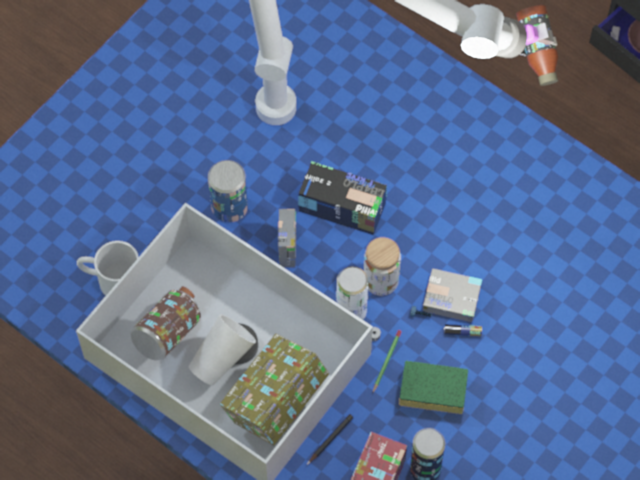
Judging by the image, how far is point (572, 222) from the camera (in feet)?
11.002

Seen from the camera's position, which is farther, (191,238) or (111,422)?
(111,422)

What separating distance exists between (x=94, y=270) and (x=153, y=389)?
290 millimetres

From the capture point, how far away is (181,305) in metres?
3.153

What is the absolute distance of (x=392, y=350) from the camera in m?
3.237

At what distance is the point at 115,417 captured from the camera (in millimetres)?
3942

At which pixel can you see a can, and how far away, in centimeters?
(165, 325), 312.4 centimeters

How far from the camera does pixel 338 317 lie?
3.189m

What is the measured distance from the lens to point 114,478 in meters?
3.882

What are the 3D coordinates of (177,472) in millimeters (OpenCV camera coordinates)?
(-298, 487, 3888)

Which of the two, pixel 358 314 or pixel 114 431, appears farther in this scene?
pixel 114 431

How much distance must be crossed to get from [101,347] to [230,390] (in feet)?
0.749

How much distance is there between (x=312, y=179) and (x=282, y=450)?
51.6cm

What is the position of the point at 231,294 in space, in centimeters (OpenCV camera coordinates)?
(-15.7, 9.7, 328.9)

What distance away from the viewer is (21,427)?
393.3 cm

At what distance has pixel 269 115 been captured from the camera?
3415 millimetres

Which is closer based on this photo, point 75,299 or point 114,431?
point 75,299

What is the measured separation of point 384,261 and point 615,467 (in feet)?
1.723
